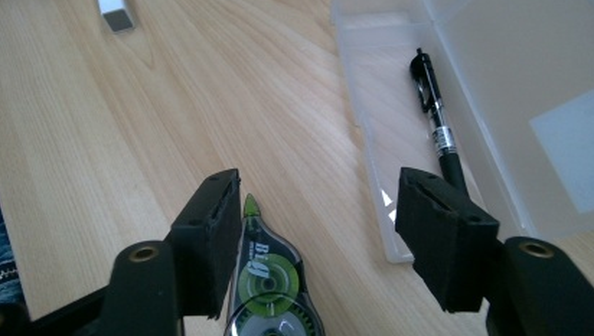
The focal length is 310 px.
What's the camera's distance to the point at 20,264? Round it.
18cm
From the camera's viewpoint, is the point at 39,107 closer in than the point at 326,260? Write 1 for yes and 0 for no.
0
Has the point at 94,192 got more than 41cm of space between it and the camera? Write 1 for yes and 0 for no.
0
